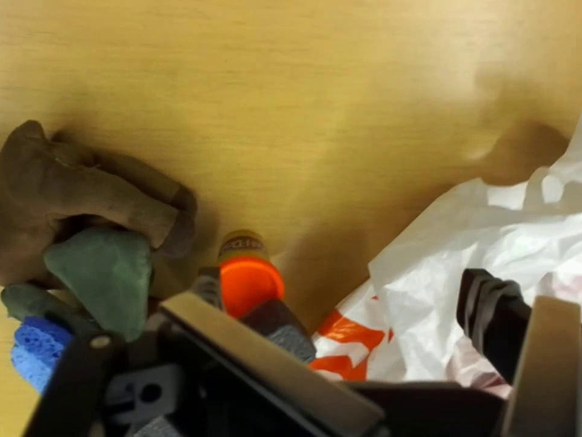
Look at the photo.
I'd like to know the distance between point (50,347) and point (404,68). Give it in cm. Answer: 27.8 cm
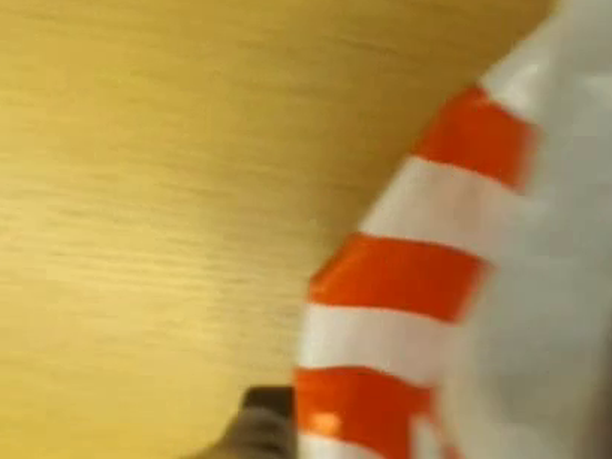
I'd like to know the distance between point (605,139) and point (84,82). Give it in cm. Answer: 14.7 cm
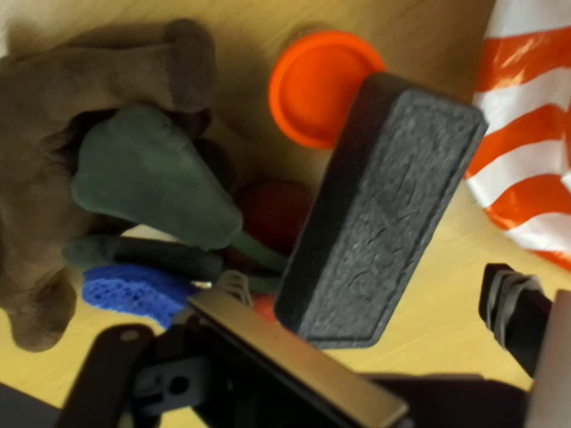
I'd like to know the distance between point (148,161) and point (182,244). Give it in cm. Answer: 4.7 cm
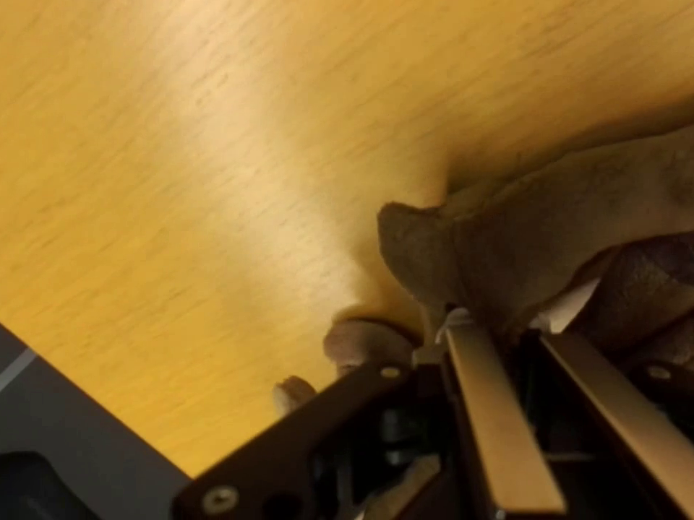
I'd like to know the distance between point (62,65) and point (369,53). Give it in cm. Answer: 11.4 cm
